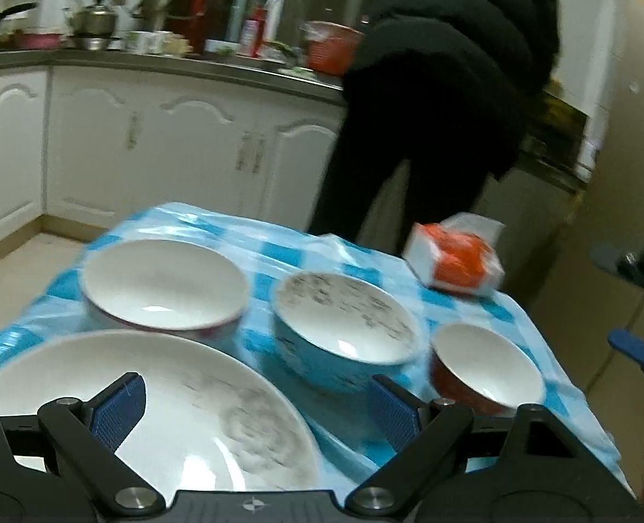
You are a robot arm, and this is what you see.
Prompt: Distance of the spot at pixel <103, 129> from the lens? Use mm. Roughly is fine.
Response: 1135 mm.

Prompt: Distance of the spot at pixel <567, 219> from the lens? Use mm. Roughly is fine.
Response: 1257 mm.

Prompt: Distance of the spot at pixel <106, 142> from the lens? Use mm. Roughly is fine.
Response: 1151 mm.

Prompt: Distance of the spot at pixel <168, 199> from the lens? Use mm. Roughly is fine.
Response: 1232 mm.

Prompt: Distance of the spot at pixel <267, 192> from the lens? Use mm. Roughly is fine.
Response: 1227 mm.

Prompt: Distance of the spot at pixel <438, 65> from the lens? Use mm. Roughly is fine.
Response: 674 mm.

